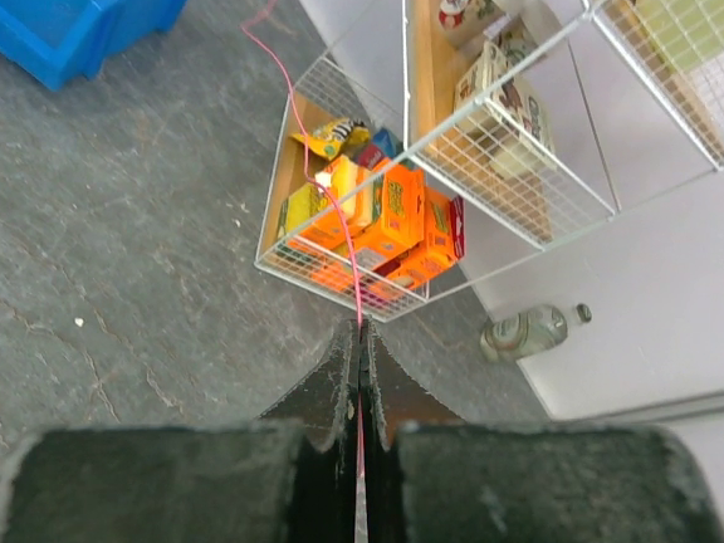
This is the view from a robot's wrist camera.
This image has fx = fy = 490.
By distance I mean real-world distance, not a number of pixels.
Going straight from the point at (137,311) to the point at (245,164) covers 23.8 centimetres.
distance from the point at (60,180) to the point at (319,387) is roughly 46.6 centimetres
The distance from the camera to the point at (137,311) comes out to 45.6 centimetres.
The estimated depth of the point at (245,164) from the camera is 61.0 centimetres.
